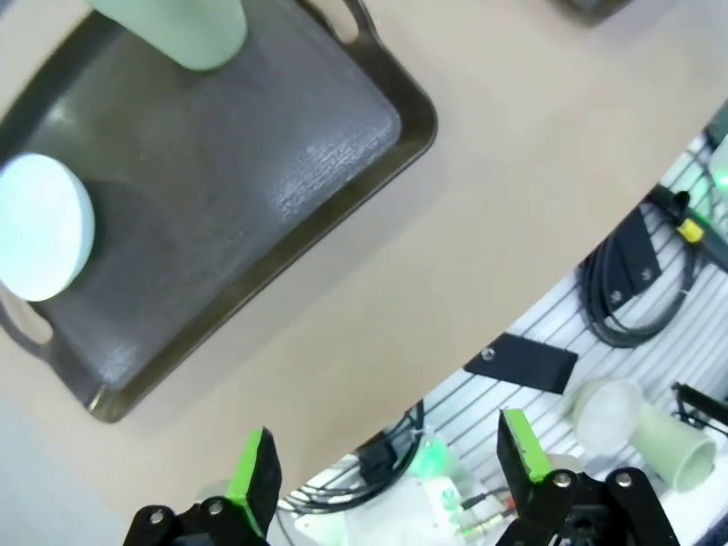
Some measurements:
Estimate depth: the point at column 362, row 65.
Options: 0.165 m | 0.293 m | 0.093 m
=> 0.293 m
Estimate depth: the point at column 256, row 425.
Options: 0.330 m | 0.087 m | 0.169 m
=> 0.330 m
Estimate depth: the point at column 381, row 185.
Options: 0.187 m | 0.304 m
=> 0.304 m
